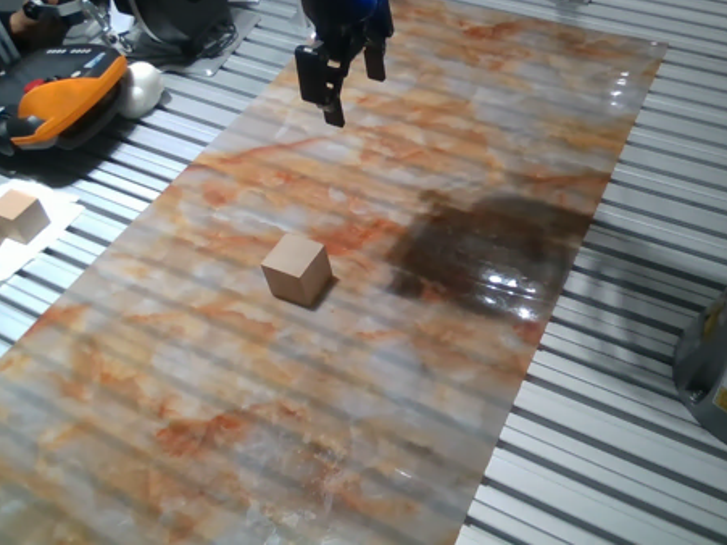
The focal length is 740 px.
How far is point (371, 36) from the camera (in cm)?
79.0
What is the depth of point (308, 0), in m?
0.717
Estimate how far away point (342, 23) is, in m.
0.725
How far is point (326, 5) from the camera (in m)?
0.711
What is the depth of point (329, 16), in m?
0.720
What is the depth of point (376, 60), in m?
0.841
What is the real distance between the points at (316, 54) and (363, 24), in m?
0.075
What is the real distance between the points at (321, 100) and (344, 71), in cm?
4.0
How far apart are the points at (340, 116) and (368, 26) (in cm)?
9.8
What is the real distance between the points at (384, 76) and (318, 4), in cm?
15.4
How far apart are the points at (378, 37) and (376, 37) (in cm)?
0.3
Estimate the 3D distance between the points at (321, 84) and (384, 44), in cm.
12.1
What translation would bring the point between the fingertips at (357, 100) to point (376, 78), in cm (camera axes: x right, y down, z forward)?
1.9, -3.1, 2.4
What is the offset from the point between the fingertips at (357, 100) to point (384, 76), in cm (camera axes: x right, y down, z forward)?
2.9, -3.1, 1.7
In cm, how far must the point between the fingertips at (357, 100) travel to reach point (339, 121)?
5.0
